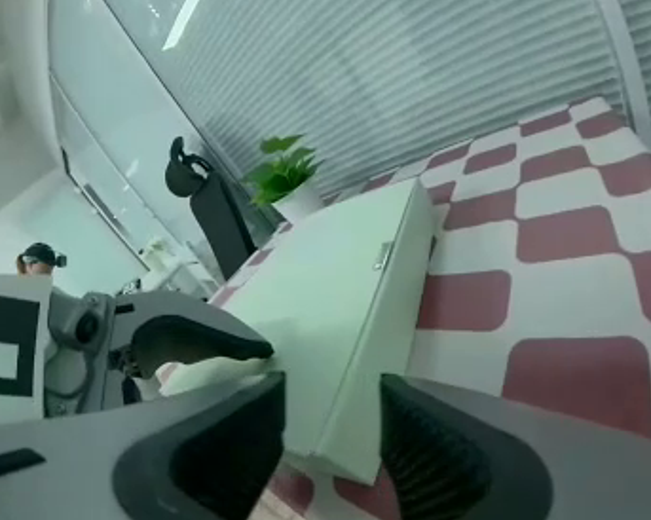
The spot at (295, 245) is how far from the camera in mm? Use a full sentence.

Measured from the camera, the spot at (295, 245) is 393 mm away.

Depth of the spot at (414, 10) from the viewer in mm? Use a full sentence.

From the lens, the spot at (414, 10) is about 395 mm away.

Taking depth into account, what's the distance between the spot at (481, 410) and the spot at (73, 221) in mm? Reply in plain English.

Straight-line distance, the spot at (481, 410) to the spot at (73, 221): 4165 mm.

Does the spot at (443, 88) lie farther from the camera than the spot at (558, 215)? True or false?

true

How far are the spot at (295, 245) and the spot at (414, 10) from each other in mm? Use a full sentence.

The vector from the spot at (295, 245) to the spot at (414, 10) has a length of 474 mm.

Distance of the spot at (73, 221) from the lens in mm? Tell me briefly.

The depth at the spot at (73, 221) is 2796 mm.

